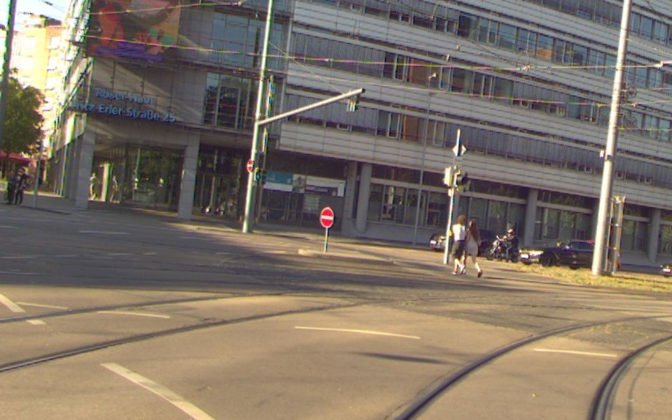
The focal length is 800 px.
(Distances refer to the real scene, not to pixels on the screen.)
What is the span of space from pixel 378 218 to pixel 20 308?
38.4m

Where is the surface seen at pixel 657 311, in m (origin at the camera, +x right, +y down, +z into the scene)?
(7.60, 2.33, 18.24)

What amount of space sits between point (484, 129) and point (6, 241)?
34.5 metres

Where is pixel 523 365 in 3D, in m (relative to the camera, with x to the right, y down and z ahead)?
(2.16, 1.72, 9.03)

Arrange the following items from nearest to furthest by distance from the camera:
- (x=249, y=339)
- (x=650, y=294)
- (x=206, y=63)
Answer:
1. (x=249, y=339)
2. (x=650, y=294)
3. (x=206, y=63)

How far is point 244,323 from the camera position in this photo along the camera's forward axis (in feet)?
33.8

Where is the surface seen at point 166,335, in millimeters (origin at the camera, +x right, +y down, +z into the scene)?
(-1805, 1312, 9019)

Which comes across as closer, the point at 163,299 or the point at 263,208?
the point at 163,299

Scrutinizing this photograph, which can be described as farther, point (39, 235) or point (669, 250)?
point (669, 250)

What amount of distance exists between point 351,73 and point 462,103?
23.9 ft

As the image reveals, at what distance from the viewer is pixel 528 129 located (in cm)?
5022

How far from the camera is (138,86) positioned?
4455 centimetres

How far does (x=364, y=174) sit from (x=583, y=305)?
95.9 ft

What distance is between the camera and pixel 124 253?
19468mm

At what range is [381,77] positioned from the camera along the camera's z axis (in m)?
46.0

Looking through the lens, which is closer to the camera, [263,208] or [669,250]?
[263,208]

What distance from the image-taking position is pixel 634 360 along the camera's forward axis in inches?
405

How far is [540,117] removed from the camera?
50355 millimetres

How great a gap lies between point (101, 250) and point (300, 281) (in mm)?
5437

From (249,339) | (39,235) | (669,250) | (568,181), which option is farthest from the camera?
(669,250)

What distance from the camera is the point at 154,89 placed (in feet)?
146

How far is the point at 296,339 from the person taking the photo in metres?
9.17

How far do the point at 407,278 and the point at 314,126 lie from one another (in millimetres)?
25539
